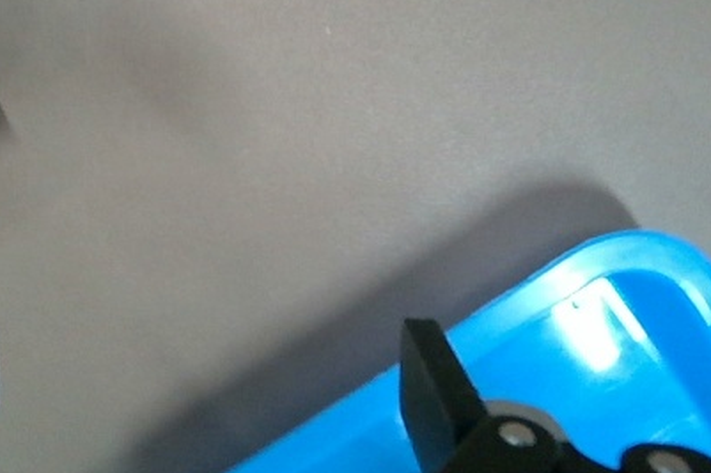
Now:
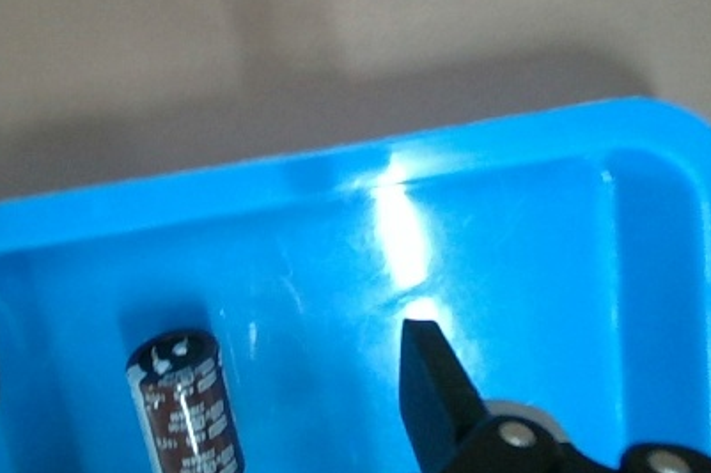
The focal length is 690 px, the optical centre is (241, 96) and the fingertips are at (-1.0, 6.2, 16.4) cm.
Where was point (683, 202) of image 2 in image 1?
[690, 306]
